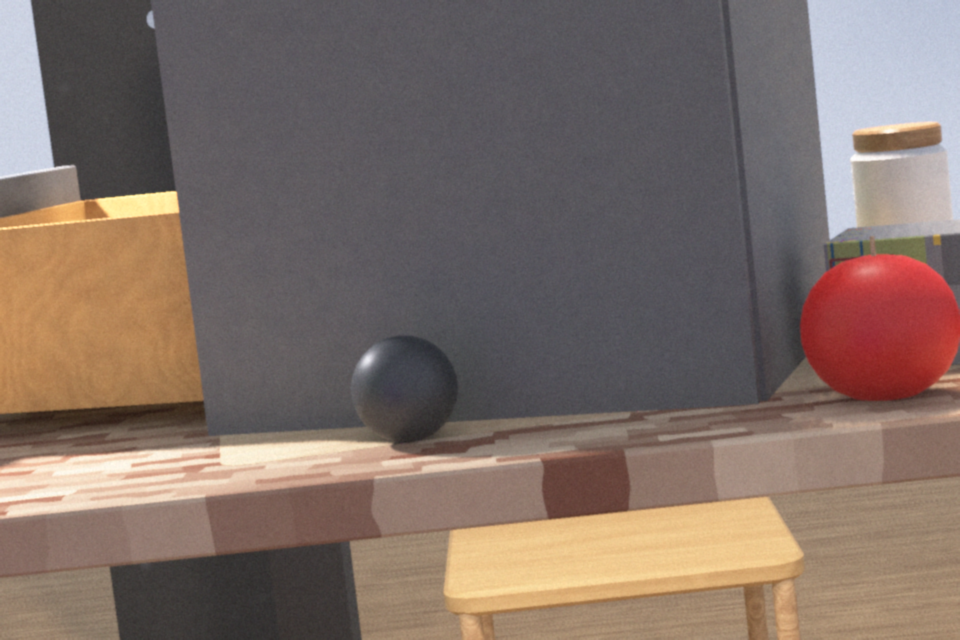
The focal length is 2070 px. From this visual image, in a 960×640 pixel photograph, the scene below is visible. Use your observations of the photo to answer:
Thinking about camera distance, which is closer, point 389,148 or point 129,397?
point 389,148

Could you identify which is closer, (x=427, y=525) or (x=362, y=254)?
(x=427, y=525)

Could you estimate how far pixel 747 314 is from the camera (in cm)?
109.0

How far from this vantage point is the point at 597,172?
110.3cm

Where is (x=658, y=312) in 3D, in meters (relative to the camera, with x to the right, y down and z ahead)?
(0.095, -0.004, 1.104)

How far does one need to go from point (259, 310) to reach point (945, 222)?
0.398 metres

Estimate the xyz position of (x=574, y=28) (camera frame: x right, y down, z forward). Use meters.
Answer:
(0.050, -0.154, 1.094)

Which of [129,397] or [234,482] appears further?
[129,397]

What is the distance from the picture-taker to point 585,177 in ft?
3.625

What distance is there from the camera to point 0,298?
1.253 metres

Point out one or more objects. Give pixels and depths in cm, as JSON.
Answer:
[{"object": "ball", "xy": [404, 388], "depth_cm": 107.2}]

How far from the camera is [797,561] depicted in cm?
248.9

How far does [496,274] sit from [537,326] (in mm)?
36

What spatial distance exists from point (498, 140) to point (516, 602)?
4.711ft

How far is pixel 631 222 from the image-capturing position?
1.101m

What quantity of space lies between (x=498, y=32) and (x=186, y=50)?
7.21 inches

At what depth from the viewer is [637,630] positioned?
3.889m

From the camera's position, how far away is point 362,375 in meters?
1.084
